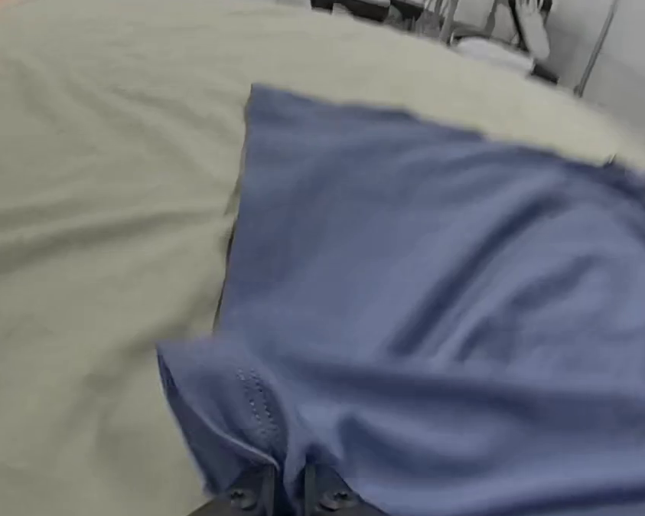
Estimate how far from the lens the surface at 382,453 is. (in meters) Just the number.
0.15
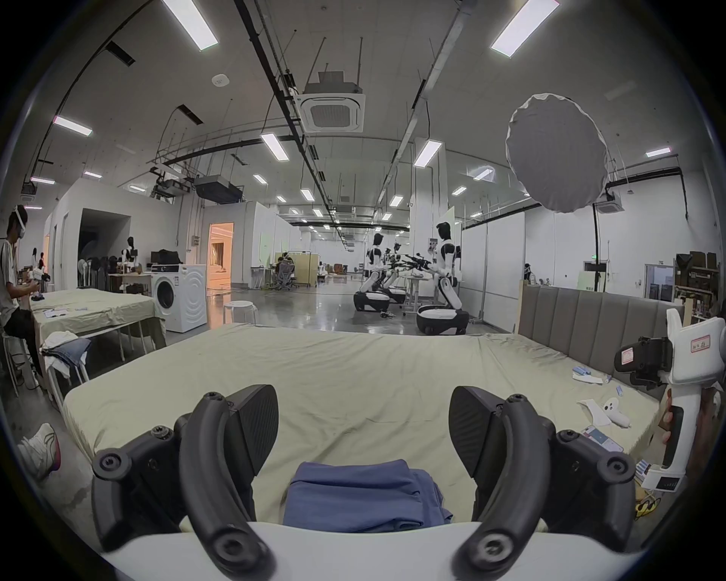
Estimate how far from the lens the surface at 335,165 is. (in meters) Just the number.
7.28
